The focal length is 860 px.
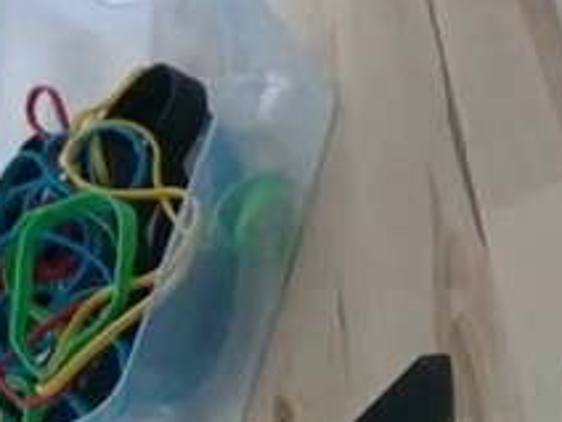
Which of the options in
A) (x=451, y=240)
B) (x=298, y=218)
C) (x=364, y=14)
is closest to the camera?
(x=451, y=240)

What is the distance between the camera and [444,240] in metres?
0.28

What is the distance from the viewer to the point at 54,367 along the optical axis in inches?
11.77

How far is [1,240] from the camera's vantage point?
13.40 inches

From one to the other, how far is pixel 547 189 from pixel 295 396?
108 millimetres

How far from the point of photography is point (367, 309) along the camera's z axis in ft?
0.93

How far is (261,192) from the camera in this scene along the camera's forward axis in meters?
0.32

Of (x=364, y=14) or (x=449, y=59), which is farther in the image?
(x=364, y=14)

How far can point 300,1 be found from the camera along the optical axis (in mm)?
374

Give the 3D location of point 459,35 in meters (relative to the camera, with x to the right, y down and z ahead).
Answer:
(0.065, -0.063, 0.307)

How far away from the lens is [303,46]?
0.36 metres

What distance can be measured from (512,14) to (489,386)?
0.435ft

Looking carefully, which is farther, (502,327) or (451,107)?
(451,107)

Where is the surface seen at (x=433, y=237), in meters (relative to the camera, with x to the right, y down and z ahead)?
(0.051, 0.009, 0.279)

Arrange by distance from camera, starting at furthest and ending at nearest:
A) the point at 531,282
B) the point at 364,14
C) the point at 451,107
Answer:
1. the point at 364,14
2. the point at 451,107
3. the point at 531,282

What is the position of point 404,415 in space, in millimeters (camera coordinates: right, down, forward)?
(13, 21, 85)

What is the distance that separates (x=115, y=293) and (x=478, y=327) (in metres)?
0.12

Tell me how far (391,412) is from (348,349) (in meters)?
0.20

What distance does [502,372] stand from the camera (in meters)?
0.24

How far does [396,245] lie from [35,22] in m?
0.31

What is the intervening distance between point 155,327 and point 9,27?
0.32m

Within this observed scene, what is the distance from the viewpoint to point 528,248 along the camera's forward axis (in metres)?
0.25

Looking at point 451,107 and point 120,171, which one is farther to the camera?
point 120,171
